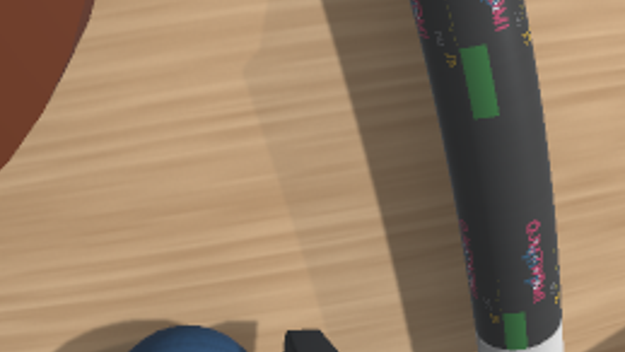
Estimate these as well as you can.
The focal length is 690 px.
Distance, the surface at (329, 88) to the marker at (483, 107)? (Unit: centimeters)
About 2.8 cm apart.

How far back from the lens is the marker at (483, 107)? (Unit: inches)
Somewhere near 4.3 in.

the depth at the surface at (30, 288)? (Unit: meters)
0.125 m or so.

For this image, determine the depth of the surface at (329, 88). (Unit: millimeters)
Approximately 121 mm.

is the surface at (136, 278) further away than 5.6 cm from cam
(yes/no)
Yes.

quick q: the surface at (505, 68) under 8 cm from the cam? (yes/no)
No.

